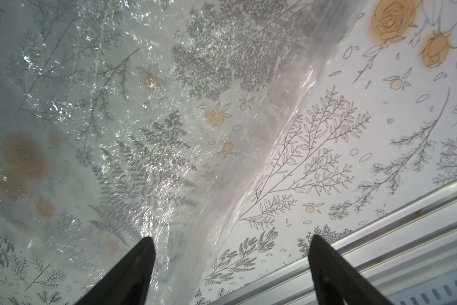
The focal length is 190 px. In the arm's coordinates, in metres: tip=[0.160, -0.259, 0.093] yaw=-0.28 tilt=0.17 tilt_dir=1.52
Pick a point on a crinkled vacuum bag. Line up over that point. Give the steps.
Crinkled vacuum bag: pixel (146, 78)
Where the gripper would land: (231, 169)
Error right in the image ~ -0.069 m
Error up in the image ~ 0.074 m
Image right, in the arm's axes = (cos(yaw), sin(yaw)) = (cos(-0.28), sin(-0.28)) = (0.961, -0.276)
Image up, in the arm's axes = (-sin(yaw), cos(yaw)) = (0.276, 0.961)
Move = error right * image right + error up * image up = -0.069 * (0.961, -0.276) + 0.074 * (0.276, 0.961) = (-0.046, 0.090) m
Target = tip + move = (0.160, -0.259) + (-0.046, 0.090) = (0.114, -0.169) m
Distance to move = sqrt((-0.046)**2 + 0.090**2) = 0.101 m
Lined up before the move (within 0.02 m)? 0.101 >= 0.02, so no
